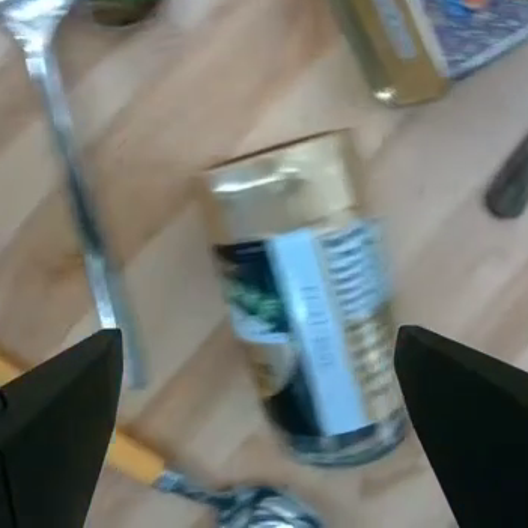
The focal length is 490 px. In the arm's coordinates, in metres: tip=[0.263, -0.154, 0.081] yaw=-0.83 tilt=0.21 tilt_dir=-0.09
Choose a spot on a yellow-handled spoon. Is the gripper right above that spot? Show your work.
Yellow-handled spoon: at (257, 506)
Going straight down, the gripper lands at: (221, 285)
Gap right in the picture ≈ 0.022 m
Gap up in the picture ≈ -0.115 m
Picture right, in the arm's axes = (cos(yaw), sin(yaw)) = (cos(-0.83), sin(-0.83)) = (0.675, -0.738)
Picture up, in the arm's axes = (-sin(yaw), cos(yaw)) = (0.738, 0.675)
Move = gap right × picture right + gap up × picture up = 0.022 × (0.675, -0.738) + (-0.115) × (0.738, 0.675) = (-0.070, -0.094) m
Goal = tip + move = (0.263, -0.154) + (-0.070, -0.094) = (0.193, -0.248) m
Distance to move = √((-0.070)² + (-0.094)²) = 0.117 m
Lined up (within 0.02 m)? 0.117 ≥ 0.02, so no
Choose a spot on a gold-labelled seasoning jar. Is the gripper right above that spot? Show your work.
Gold-labelled seasoning jar: at (297, 241)
Going straight down, the gripper lands at: (221, 285)
Gap right in the picture ≈ 0.020 m
Gap up in the picture ≈ 0.017 m
Picture right, in the arm's axes = (cos(yaw), sin(yaw)) = (cos(-0.83), sin(-0.83)) = (0.675, -0.738)
Picture up, in the arm's axes = (-sin(yaw), cos(yaw)) = (0.738, 0.675)
Move = gap right × picture right + gap up × picture up = 0.020 × (0.675, -0.738) + 0.017 × (0.738, 0.675) = (0.026, -0.003) m
Goal = tip + move = (0.263, -0.154) + (0.026, -0.003) = (0.289, -0.157) m
Distance to move = √(0.026² + (-0.003)²) = 0.026 m
Lined up (within 0.02 m)? 0.026 ≥ 0.02, so no
